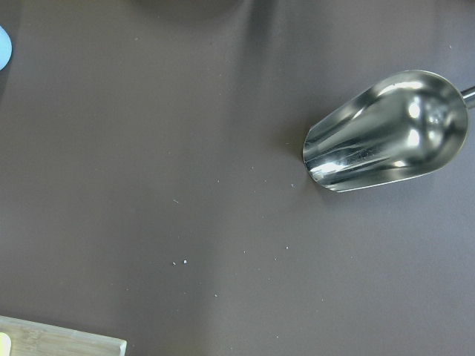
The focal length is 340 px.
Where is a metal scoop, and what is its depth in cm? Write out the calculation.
Position in the image: (386, 130)
Endpoints: (373, 85), (410, 178)
Span in the image = sqrt((410 - 373)**2 + (178 - 85)**2) = 100 px
Actual span ~ 9.5 cm
Distance = focal length * actual span / span in the image = 340 * 9.5 / 100 = 32.3 cm
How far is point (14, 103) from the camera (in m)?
0.35
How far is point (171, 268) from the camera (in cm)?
33.9
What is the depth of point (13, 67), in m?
0.35
